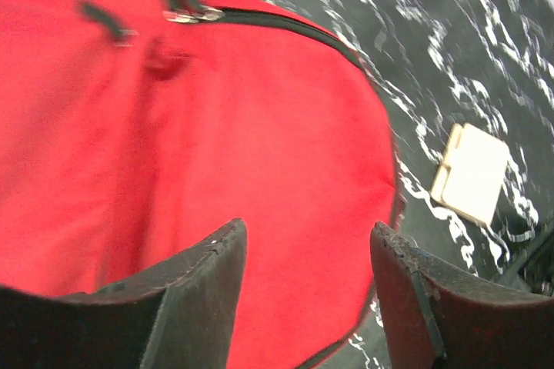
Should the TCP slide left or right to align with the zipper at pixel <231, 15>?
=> Left
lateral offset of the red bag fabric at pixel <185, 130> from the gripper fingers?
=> Left 98mm
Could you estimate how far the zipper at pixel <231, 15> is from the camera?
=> 274mm
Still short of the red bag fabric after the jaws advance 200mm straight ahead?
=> Nope
